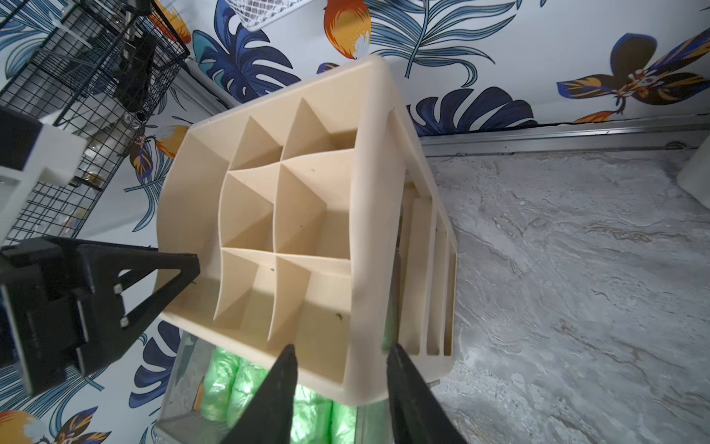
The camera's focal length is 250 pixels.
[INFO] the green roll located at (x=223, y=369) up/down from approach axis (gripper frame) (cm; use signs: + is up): -11.6
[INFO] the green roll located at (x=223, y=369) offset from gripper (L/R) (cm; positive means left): 10.5
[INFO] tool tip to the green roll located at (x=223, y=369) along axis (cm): 7.3
